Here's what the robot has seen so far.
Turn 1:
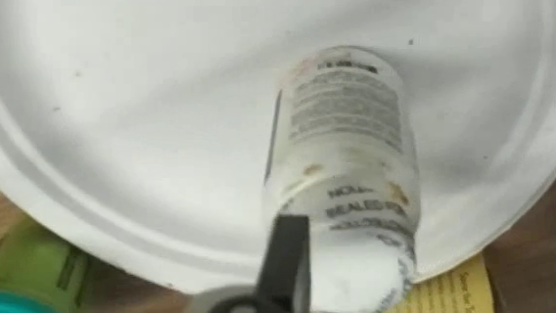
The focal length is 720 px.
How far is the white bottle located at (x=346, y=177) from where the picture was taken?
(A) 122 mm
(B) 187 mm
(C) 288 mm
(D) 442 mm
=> B
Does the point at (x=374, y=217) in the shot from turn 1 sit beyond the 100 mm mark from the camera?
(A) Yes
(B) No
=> A
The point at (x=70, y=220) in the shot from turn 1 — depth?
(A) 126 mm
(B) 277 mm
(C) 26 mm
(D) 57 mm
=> B
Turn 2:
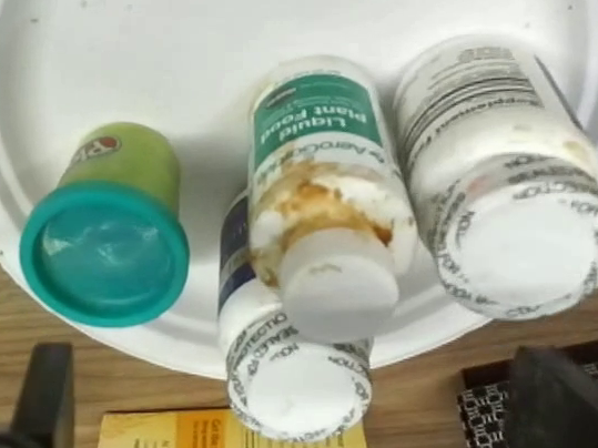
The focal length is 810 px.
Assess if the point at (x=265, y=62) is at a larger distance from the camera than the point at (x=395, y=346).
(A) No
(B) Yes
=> A
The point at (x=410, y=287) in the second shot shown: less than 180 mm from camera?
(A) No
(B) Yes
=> A
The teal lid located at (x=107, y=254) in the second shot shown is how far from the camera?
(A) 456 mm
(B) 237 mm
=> B
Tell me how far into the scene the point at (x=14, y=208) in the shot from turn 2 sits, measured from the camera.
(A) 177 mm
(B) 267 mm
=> B
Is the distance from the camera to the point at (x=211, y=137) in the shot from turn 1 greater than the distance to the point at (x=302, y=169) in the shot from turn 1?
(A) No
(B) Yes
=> B
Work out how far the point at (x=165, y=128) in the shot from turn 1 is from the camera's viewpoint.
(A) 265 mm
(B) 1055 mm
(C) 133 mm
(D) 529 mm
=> A
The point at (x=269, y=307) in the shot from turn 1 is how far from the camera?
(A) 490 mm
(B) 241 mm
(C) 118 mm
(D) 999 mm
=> C
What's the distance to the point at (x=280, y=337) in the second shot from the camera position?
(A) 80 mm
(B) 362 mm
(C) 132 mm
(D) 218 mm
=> D
